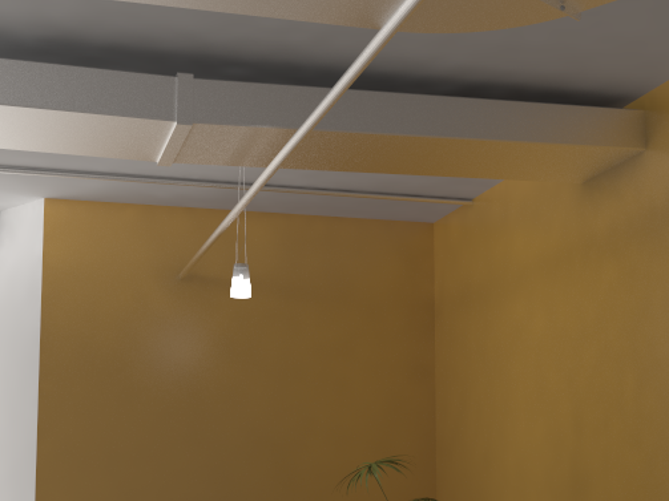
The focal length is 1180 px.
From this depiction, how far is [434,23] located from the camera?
6.22 metres

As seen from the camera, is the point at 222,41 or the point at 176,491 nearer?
the point at 222,41

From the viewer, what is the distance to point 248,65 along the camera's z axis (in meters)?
7.99

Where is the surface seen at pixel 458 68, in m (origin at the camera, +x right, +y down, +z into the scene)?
(0.83, -1.22, 8.02)

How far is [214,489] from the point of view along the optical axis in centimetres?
1151

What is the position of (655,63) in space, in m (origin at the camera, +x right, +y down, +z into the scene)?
(2.13, -1.24, 7.91)

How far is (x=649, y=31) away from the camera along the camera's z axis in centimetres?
736

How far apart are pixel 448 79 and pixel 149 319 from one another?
4.70m

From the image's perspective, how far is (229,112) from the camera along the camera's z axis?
7.67 m

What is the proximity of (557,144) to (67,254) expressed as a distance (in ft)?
17.6

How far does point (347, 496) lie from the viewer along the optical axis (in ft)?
38.9

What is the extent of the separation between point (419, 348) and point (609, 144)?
4484 millimetres

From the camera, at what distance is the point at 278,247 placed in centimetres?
1216

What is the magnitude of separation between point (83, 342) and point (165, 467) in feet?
4.78

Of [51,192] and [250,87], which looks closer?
[250,87]

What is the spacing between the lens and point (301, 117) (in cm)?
780

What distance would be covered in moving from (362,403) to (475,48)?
531 centimetres

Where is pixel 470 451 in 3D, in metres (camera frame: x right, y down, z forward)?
(1.31, 1.94, 11.30)

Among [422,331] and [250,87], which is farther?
[422,331]

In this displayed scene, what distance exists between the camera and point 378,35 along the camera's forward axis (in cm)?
552

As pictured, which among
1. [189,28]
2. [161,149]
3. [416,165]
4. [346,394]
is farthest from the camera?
[346,394]

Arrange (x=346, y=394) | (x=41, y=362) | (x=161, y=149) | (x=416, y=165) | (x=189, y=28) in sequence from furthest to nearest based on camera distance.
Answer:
(x=346, y=394) → (x=41, y=362) → (x=416, y=165) → (x=161, y=149) → (x=189, y=28)

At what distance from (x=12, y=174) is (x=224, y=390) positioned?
2.91 m
